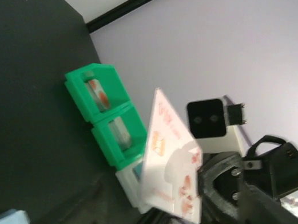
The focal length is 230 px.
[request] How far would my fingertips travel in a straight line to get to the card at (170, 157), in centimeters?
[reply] 2.4cm in a straight line.
